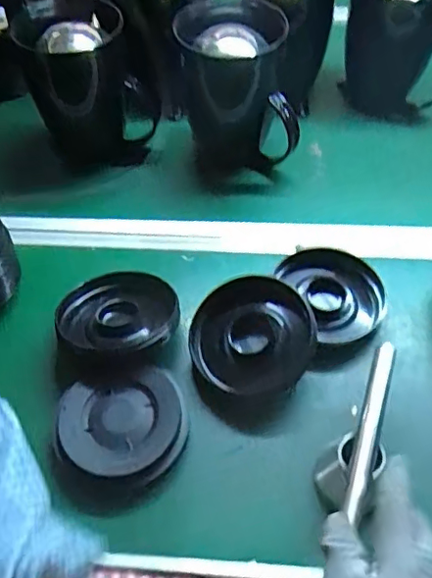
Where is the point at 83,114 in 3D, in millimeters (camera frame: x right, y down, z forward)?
(-189, -250, 781)

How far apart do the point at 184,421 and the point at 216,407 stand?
3.5 cm

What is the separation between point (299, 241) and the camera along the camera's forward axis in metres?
0.639

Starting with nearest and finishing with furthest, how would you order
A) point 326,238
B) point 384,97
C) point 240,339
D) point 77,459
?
point 77,459, point 240,339, point 326,238, point 384,97

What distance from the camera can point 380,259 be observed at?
0.639 m

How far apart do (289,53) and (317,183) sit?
0.600 feet

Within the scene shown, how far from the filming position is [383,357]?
49.8 cm

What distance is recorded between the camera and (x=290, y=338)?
54.3cm

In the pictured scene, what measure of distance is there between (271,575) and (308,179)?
1.501 feet

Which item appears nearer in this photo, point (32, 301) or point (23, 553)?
point (23, 553)

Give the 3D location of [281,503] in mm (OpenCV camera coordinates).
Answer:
(58, 189, 510)

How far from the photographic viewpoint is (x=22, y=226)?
0.679 m

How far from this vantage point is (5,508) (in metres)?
0.301

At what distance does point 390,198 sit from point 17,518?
63.5 centimetres

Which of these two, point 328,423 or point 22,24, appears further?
point 22,24

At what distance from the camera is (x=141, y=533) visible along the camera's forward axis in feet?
1.614

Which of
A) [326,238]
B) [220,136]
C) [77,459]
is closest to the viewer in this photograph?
[77,459]

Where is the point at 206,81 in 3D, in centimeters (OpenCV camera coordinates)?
(-1.1, -22.9, 60.1)

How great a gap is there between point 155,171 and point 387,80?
0.363m

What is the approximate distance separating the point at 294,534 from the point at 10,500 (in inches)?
11.12

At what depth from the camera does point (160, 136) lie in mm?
738

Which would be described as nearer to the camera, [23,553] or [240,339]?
[23,553]

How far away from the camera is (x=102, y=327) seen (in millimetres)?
569
